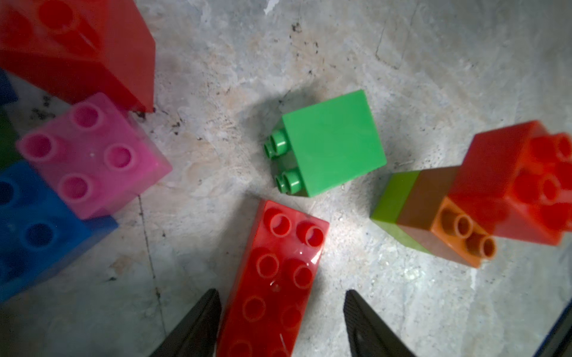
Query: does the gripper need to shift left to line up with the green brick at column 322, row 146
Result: nope
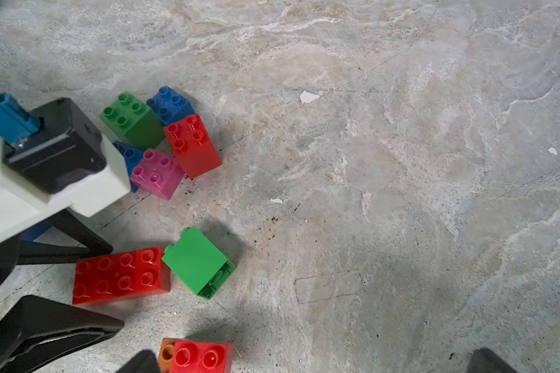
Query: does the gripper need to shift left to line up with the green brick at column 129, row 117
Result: yep
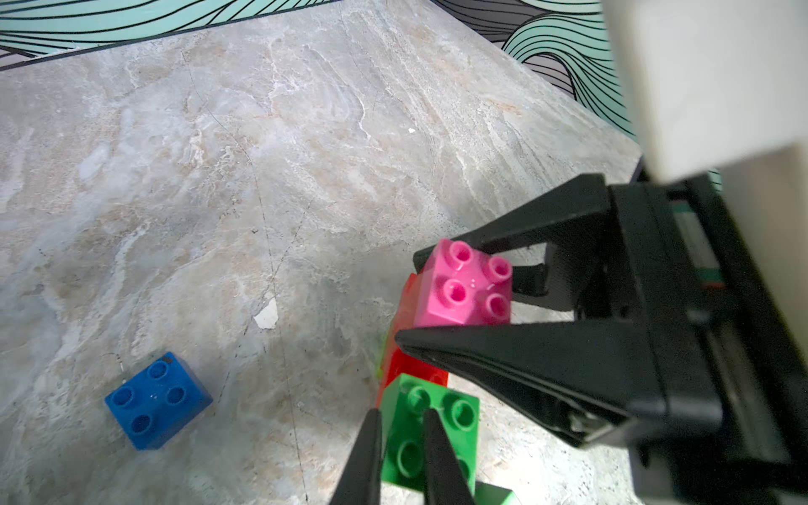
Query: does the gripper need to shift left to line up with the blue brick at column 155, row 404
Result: yep
